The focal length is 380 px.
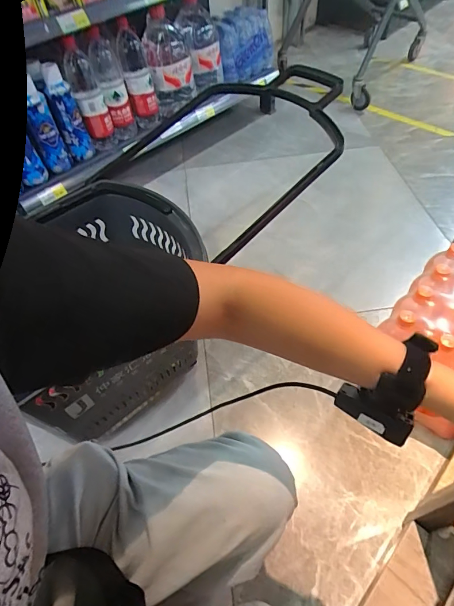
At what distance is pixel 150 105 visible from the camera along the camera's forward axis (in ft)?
4.411

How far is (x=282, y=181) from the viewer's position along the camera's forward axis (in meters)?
1.383

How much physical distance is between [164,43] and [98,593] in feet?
5.012

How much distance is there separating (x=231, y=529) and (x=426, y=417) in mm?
588

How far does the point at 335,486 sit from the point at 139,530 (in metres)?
0.518

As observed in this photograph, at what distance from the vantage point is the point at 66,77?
114.6 centimetres

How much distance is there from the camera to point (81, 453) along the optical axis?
45.0 cm

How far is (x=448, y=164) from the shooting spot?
1.518 metres

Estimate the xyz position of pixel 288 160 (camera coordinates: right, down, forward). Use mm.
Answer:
(264, -609, 1602)

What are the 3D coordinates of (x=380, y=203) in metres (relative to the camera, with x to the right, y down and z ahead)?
(0.569, -0.367, 1.390)

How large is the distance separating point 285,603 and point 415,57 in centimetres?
258.1

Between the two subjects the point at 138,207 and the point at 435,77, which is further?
the point at 435,77

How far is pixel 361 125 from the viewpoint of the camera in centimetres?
179.0

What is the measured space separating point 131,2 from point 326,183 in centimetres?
86.5

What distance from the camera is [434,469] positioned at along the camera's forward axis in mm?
787

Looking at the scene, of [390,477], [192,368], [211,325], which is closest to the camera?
[211,325]

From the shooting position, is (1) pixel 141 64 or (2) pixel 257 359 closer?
(2) pixel 257 359

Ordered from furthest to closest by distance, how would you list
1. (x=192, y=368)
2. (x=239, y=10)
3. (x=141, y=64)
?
(x=239, y=10)
(x=141, y=64)
(x=192, y=368)

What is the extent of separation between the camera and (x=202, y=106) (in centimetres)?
149.9

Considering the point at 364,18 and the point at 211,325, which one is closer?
the point at 211,325

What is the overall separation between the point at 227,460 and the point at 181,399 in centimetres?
50.3

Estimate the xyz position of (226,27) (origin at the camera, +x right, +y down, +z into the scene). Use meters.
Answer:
(-0.001, -1.125, 1.536)

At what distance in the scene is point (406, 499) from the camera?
75.7 cm
